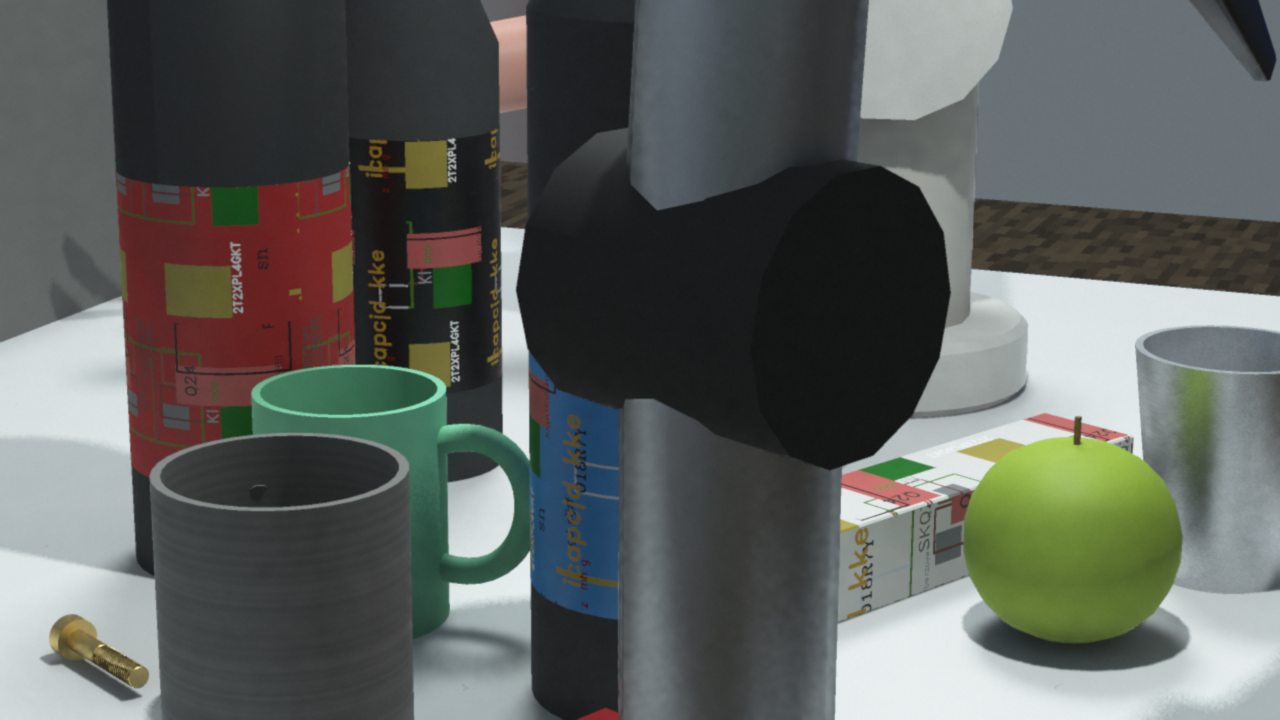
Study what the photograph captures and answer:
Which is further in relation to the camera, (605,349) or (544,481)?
(544,481)

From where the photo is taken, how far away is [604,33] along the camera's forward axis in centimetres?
73.3

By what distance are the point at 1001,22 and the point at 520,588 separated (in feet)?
1.20

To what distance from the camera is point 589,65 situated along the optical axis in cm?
73.8

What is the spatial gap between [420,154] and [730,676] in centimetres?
44.5

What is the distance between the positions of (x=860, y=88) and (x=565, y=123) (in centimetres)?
17.1

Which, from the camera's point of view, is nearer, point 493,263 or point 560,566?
point 560,566

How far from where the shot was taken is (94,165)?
4.386 feet

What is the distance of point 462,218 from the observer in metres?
1.02

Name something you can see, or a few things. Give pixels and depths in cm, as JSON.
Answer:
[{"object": "bolt", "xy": [85, 644], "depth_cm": 83.7}, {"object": "mug", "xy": [283, 579], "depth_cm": 69.6}]

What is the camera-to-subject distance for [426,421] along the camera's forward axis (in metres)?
0.86

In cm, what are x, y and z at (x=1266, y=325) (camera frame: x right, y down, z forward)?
(34.2, -1.9, 132.1)

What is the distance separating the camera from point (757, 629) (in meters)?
0.61

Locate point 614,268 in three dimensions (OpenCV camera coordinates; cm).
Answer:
(-0.6, -2.2, 59.0)

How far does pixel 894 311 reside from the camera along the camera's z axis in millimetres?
595

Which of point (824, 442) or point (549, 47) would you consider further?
point (549, 47)

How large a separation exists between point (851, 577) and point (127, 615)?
0.27 metres

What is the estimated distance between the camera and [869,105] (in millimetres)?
1116
